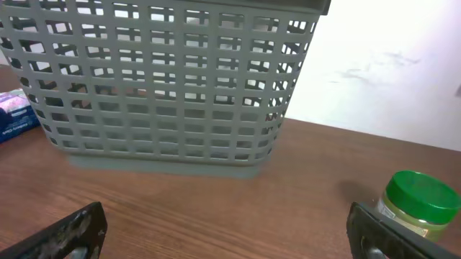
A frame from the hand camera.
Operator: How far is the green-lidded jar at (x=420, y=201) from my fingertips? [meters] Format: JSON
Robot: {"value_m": 0.273}
